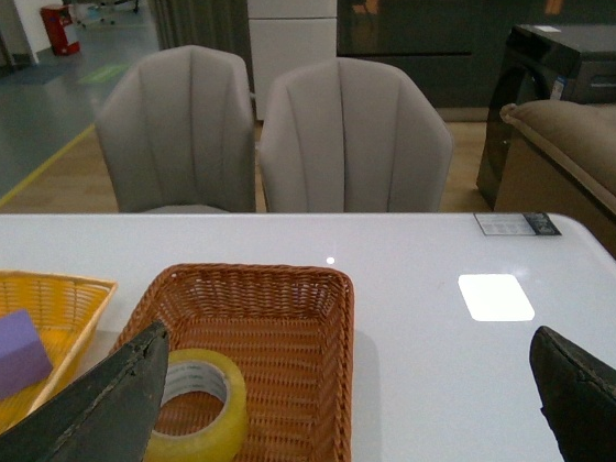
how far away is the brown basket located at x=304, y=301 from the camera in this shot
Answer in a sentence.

Its depth is about 545 mm.

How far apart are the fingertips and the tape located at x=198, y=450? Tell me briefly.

About 323 mm from the tape located at x=198, y=450.

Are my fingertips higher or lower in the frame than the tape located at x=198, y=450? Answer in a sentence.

In the frame, the fingertips appear higher than the tape located at x=198, y=450.

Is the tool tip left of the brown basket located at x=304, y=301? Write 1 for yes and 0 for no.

0

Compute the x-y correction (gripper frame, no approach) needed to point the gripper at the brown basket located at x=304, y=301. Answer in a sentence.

Move 21 mm left and 270 mm down.

